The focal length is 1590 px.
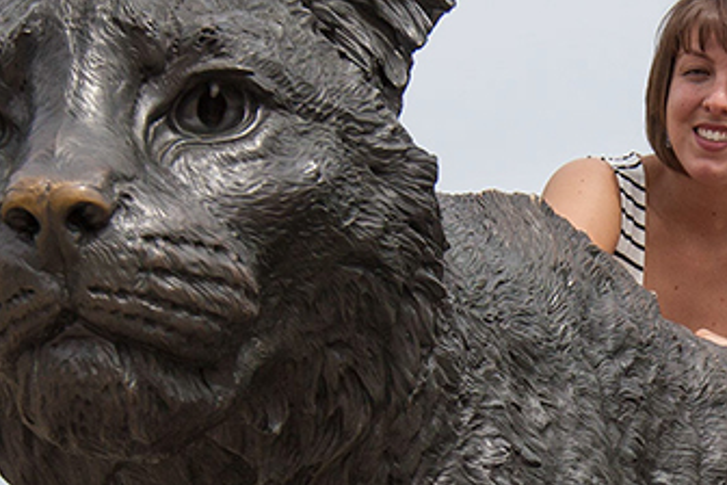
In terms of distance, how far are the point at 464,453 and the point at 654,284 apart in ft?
6.01

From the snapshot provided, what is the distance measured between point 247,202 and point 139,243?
0.58 feet

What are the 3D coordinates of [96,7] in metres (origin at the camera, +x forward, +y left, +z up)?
(2.06, 0.35, 0.30)

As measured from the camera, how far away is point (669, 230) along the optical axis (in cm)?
412

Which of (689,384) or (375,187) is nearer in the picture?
(375,187)

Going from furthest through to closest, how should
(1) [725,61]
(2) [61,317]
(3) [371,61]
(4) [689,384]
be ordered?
(1) [725,61] → (4) [689,384] → (3) [371,61] → (2) [61,317]

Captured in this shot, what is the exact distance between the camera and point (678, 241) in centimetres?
411

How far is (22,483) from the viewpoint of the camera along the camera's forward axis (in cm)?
229

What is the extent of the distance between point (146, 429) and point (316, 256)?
317 millimetres

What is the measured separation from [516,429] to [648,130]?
6.38 feet

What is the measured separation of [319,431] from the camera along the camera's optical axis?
7.16ft

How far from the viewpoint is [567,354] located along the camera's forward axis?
8.22 ft

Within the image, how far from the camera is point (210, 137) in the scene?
6.67 ft

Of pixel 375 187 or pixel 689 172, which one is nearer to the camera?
pixel 375 187

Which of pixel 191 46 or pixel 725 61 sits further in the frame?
pixel 725 61

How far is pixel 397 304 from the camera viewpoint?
7.07 feet

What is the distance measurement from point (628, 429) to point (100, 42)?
104 cm

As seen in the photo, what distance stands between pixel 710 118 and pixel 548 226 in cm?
123

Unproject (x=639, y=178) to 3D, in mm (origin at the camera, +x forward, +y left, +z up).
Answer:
(4202, -731, 169)

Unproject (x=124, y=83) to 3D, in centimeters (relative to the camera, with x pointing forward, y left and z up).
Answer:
(202, 30, 20)

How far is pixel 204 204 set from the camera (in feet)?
6.46

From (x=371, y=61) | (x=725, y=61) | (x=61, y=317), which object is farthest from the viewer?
(x=725, y=61)

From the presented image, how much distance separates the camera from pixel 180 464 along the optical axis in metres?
2.21
